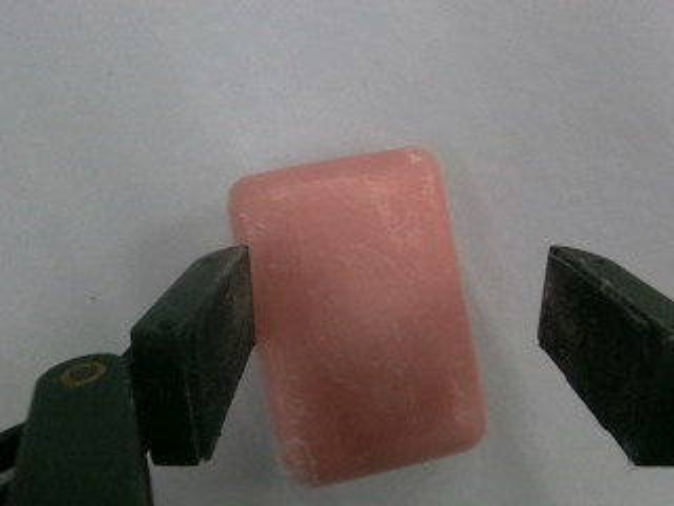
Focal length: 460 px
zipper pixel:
not in view
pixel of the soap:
(363, 310)
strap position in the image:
no strap in view
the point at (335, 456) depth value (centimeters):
10.4
